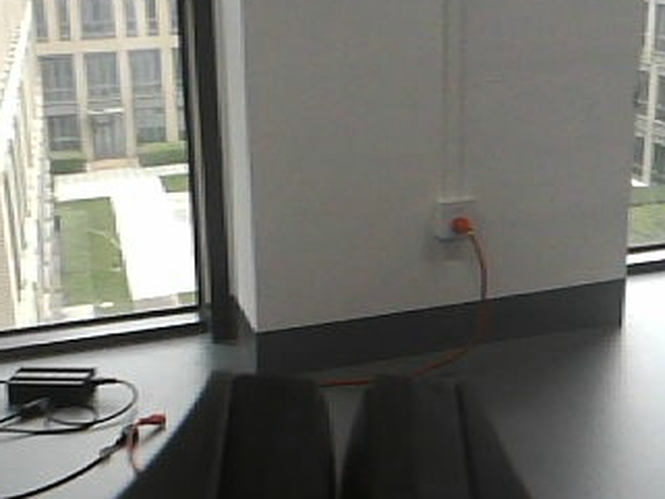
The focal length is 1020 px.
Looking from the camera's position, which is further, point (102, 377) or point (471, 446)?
point (102, 377)

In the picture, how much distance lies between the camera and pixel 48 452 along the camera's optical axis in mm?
1909

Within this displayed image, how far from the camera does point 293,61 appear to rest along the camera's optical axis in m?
1.992

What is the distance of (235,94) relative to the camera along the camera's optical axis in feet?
6.719

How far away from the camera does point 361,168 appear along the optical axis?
6.861 ft

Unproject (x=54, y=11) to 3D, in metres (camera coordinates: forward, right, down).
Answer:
(2.199, -0.596, -0.515)

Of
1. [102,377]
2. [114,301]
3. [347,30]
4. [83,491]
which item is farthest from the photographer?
[114,301]

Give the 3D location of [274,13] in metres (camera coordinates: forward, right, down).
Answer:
(1.957, -0.106, -0.455)

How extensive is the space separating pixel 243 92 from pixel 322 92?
158mm

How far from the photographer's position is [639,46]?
221.1 centimetres

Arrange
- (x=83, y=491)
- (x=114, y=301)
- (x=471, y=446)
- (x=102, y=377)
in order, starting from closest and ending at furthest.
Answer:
1. (x=471, y=446)
2. (x=83, y=491)
3. (x=102, y=377)
4. (x=114, y=301)

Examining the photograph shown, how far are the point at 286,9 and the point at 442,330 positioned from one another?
77.8cm

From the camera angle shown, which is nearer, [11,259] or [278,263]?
[278,263]

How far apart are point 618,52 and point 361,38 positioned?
58.0cm

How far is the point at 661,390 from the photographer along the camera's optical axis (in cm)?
205.8

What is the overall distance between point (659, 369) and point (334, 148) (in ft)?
2.693

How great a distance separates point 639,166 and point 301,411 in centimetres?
270.2

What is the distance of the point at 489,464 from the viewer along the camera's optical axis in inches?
3.84

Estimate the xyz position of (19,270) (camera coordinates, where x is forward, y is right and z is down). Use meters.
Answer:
(2.336, -0.711, 0.049)

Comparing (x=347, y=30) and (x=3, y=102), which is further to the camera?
(x=3, y=102)

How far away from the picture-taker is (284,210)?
2069 millimetres

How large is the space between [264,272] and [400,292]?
30.9 centimetres

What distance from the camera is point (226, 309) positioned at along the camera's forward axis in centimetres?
233.0
